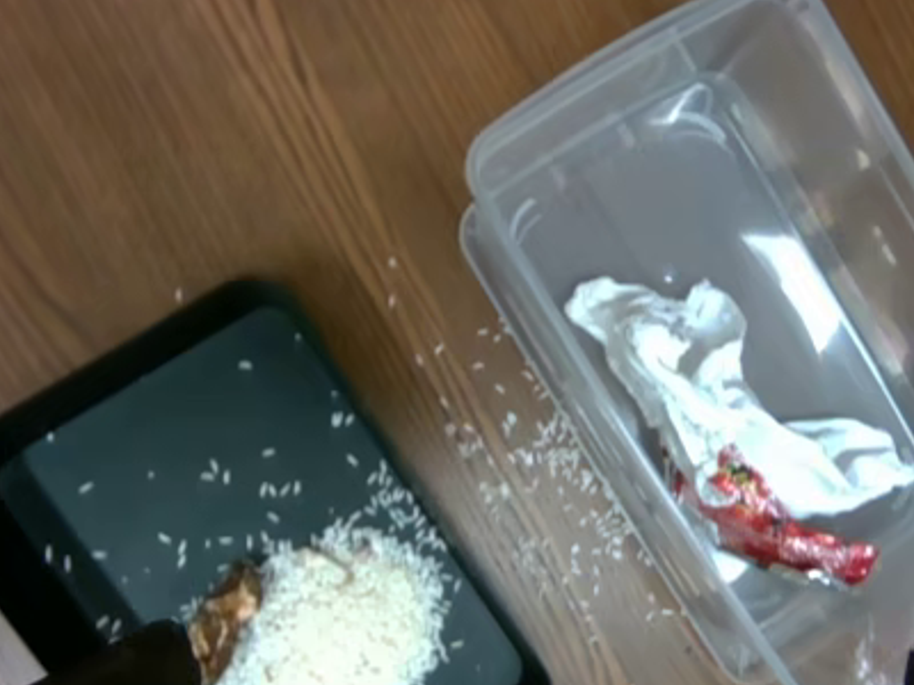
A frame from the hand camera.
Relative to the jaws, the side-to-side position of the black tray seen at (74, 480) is 9.5in left.
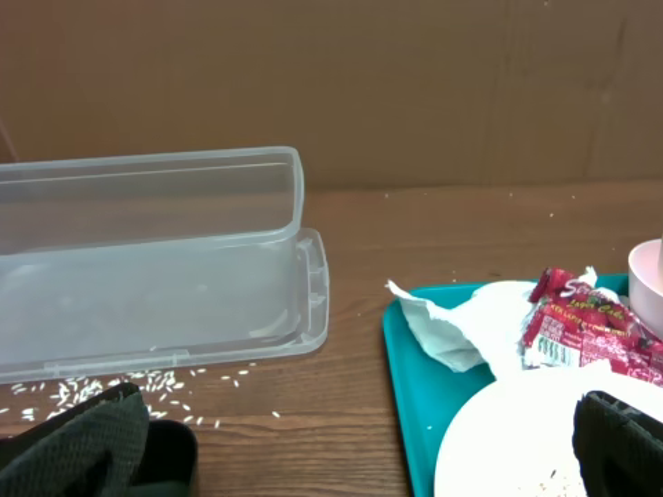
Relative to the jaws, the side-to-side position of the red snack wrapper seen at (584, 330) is 5.7in right.
